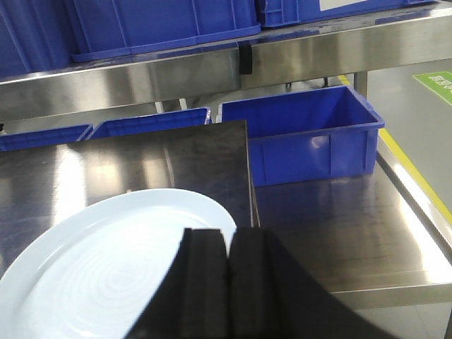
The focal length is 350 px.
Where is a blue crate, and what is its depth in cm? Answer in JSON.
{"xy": [195, 116], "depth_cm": 116.7}
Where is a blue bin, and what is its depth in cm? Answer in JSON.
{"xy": [319, 133], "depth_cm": 100.7}
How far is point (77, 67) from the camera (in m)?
0.56
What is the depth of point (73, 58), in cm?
66.9
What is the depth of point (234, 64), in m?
0.49
